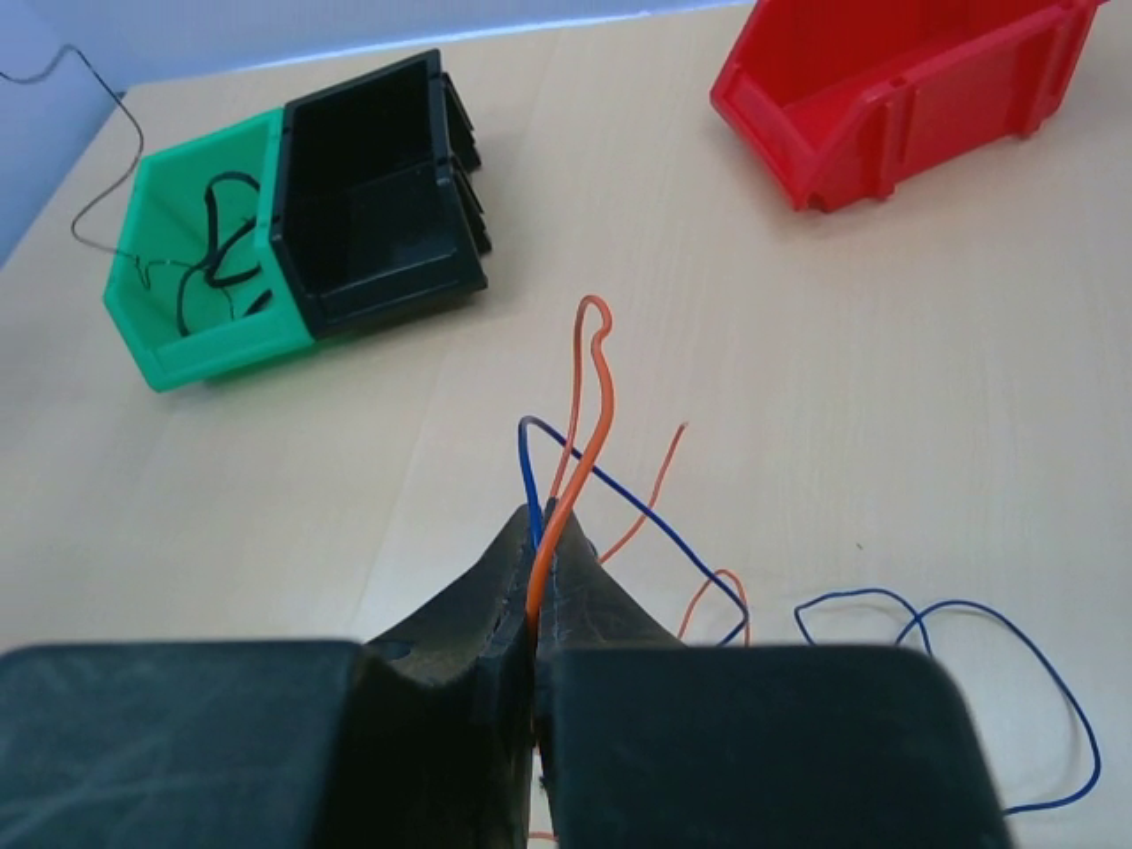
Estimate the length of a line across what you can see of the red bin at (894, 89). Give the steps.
True size ~ 19.2 cm
Opposite edges: (715, 105), (1058, 105)
Apparent size = 1058 - 715 = 343 px
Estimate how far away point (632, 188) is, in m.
0.470
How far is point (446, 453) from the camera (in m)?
0.407
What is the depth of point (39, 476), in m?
0.493
